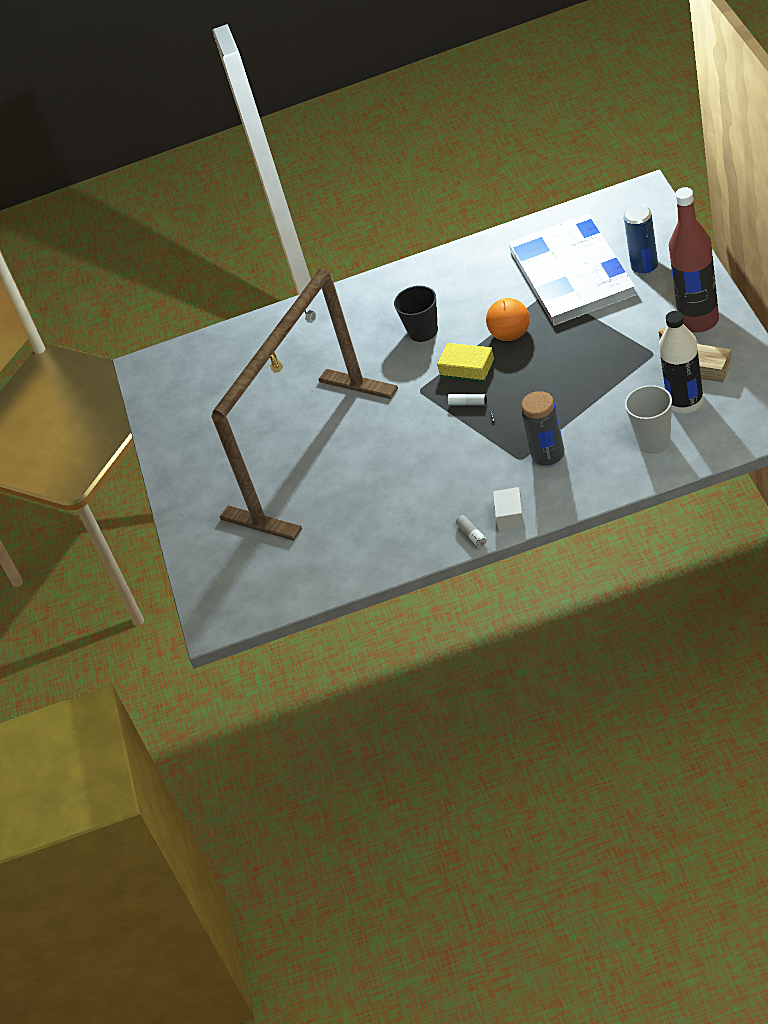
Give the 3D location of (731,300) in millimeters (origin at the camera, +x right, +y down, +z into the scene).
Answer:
(653, -398, 3496)

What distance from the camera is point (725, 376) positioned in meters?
3.367

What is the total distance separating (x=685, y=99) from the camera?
542.4 cm

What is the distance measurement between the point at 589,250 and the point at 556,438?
1.774ft

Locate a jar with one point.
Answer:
(542,428)

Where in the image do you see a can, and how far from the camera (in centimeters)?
[640,239], 352.6 centimeters

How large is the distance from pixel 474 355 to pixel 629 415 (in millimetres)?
389

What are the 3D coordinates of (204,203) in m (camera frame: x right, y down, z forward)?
(-0.539, -0.926, 5.579)

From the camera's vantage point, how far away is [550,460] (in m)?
3.296

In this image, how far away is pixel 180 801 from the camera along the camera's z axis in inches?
162.69

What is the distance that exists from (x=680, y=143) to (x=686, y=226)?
2.090 meters

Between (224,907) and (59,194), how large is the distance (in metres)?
2.705

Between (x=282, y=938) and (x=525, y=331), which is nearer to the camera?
(x=525, y=331)

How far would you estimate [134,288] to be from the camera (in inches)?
211.75

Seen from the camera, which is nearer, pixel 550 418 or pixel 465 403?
pixel 550 418

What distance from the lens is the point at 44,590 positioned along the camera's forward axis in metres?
4.651

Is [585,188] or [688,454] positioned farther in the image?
[585,188]

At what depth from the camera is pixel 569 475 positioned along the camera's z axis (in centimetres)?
328.7

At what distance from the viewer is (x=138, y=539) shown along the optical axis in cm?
470.1
